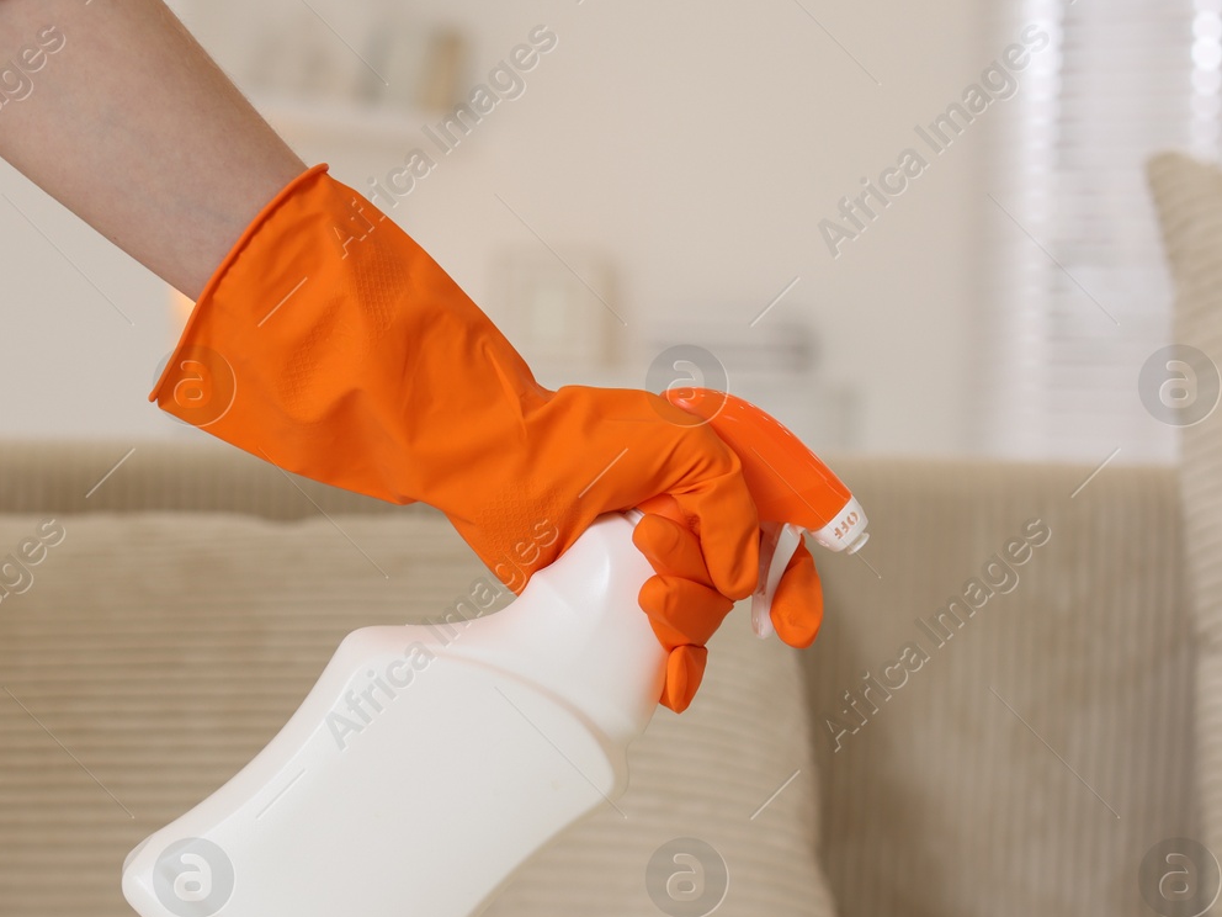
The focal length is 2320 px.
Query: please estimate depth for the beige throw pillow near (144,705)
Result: 1089 millimeters
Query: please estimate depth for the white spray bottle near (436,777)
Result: 773 millimeters
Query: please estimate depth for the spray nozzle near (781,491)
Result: 801 millimeters
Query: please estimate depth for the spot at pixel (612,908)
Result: 1072 millimeters
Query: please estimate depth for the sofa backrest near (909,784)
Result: 1236 millimeters
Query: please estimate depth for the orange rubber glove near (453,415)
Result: 771 millimeters
